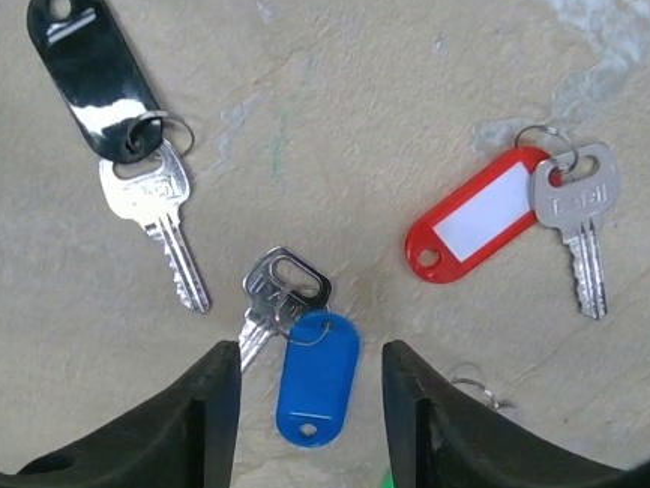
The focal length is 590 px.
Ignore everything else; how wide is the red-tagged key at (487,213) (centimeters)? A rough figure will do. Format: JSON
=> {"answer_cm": 2}
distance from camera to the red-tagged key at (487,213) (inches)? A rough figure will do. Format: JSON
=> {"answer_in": 6}
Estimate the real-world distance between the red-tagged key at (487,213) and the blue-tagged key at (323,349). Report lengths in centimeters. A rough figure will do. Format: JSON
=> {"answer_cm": 6}
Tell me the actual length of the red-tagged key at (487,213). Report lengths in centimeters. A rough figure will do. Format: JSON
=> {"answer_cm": 4}
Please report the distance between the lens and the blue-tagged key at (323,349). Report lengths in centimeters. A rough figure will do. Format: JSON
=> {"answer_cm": 18}
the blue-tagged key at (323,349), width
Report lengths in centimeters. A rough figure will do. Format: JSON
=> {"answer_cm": 2}
